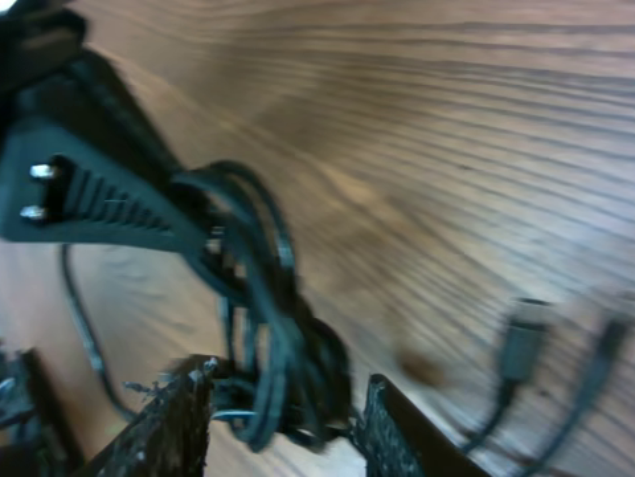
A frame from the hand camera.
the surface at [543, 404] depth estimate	19.7 cm
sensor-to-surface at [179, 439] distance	6.8 cm
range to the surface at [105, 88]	15.0 cm
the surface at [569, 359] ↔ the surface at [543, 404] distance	2.4 cm
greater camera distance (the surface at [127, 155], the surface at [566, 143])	the surface at [566, 143]
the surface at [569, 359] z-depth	19.3 cm
